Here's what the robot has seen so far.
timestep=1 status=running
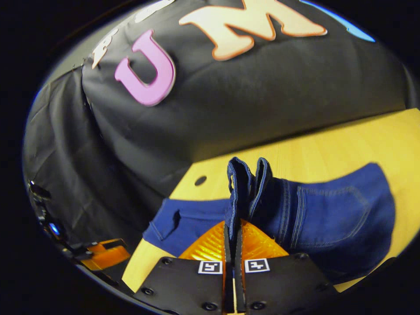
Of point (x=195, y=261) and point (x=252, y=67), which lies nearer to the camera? point (x=195, y=261)
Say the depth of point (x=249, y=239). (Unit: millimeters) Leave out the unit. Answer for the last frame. 90
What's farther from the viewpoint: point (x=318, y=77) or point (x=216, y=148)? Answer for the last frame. point (x=216, y=148)
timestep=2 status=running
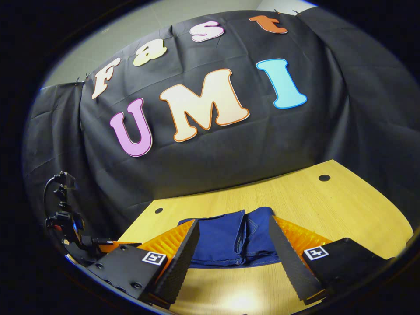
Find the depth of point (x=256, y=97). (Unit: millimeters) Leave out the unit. 582
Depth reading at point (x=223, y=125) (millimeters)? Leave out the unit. 649
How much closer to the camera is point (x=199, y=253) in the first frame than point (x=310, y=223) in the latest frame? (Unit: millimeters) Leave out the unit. 245
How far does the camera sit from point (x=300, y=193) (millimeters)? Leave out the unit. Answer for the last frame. 488
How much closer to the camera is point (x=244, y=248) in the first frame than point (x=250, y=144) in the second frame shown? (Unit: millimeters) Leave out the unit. 570
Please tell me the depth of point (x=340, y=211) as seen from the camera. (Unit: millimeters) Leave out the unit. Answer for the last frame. 291
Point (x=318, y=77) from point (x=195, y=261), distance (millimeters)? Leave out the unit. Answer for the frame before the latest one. 482
